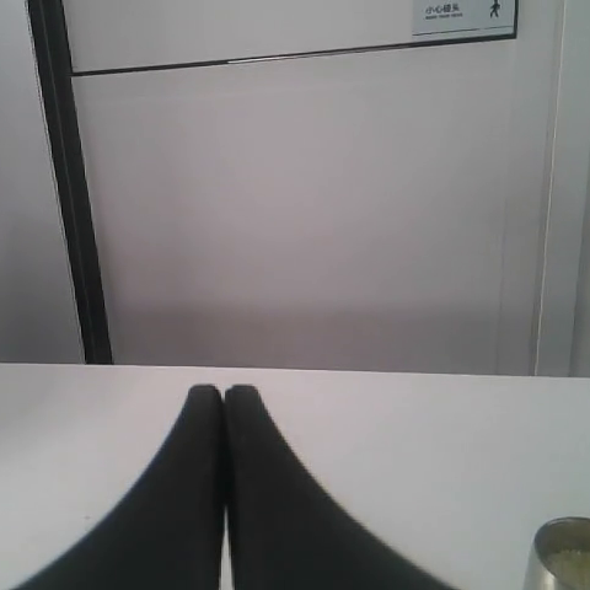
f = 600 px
Input: Which way is the small steel cup located at (561, 535) from the fingertips, left or right, and how far (millimetres)? Answer in JSON. Positive means left.
Output: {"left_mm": -204}
Input: How far should the end effector advance along its axis to be level with the small steel cup located at (561, 535) (millimetres)? Answer in JSON.
Output: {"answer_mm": 182}
